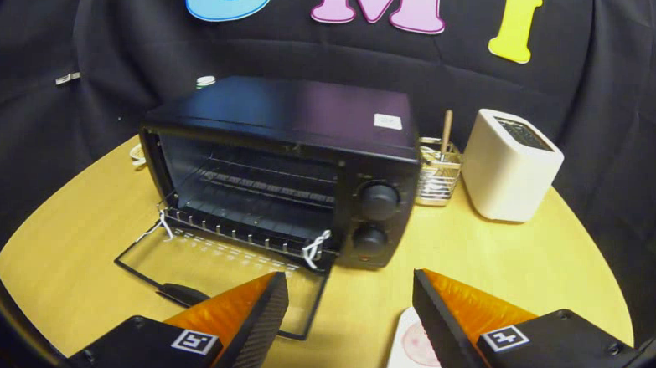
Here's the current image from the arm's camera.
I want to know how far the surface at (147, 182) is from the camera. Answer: Estimated at 459 millimetres.
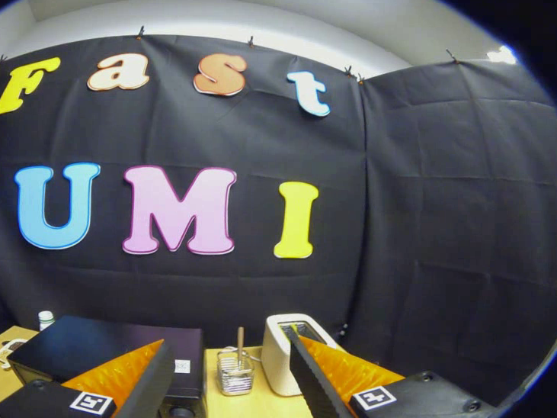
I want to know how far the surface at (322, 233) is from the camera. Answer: Estimated at 1005 millimetres.
